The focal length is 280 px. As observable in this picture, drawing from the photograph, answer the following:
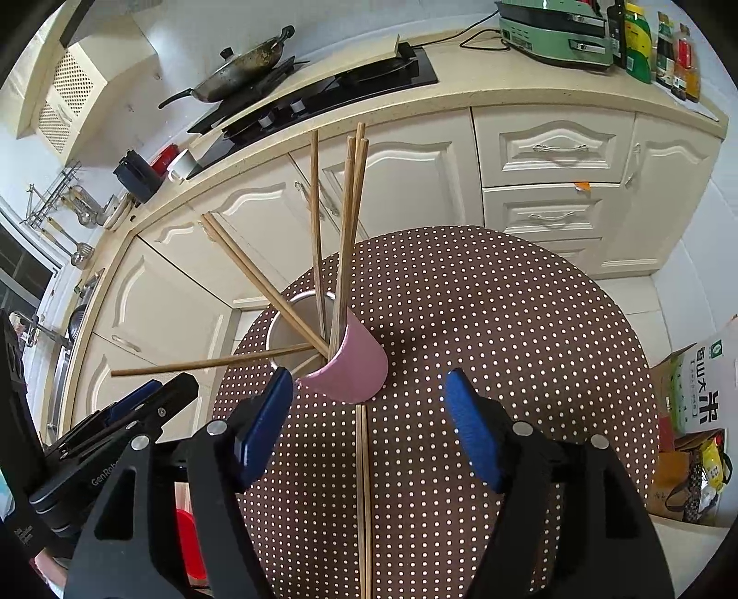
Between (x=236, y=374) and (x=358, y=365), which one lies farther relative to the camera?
(x=236, y=374)

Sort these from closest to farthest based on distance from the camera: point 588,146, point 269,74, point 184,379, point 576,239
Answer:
1. point 184,379
2. point 588,146
3. point 269,74
4. point 576,239

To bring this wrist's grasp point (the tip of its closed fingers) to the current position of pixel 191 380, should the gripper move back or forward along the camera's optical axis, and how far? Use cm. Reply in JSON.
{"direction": "forward", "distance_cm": 2.0}

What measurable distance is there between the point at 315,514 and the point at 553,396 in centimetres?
27.7

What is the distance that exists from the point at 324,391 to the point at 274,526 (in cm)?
19.9

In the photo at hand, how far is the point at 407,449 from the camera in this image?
252mm

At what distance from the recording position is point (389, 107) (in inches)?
17.42

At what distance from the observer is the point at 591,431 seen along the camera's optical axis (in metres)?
0.188

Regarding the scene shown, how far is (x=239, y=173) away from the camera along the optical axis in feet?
2.001

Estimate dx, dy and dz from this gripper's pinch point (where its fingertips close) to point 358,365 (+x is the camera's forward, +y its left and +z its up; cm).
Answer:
(10.6, 1.0, -1.8)

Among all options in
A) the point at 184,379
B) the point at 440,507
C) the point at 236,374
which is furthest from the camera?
the point at 236,374

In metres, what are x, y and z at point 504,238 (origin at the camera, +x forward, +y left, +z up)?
(0.327, -0.173, 0.079)

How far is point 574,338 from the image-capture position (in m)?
0.240

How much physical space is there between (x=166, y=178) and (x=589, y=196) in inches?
59.04

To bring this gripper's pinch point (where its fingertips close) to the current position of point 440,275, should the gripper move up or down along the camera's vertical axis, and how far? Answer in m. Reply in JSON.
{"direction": "up", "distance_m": 0.067}

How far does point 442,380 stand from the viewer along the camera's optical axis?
0.275m

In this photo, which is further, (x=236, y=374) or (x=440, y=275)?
(x=236, y=374)

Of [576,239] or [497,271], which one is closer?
[497,271]

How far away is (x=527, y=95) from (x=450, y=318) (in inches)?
17.76

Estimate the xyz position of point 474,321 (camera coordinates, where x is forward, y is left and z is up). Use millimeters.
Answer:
(292, -115, -23)

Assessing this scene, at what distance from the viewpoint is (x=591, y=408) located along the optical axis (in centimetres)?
19.9

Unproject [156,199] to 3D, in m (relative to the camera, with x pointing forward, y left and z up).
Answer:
(0.801, 0.800, 0.379)

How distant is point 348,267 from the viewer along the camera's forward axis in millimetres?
187

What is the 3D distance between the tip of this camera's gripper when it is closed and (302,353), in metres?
0.140

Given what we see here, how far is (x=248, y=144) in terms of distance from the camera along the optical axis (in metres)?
0.601

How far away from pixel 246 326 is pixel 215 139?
92.5 centimetres

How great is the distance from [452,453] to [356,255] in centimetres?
28.4
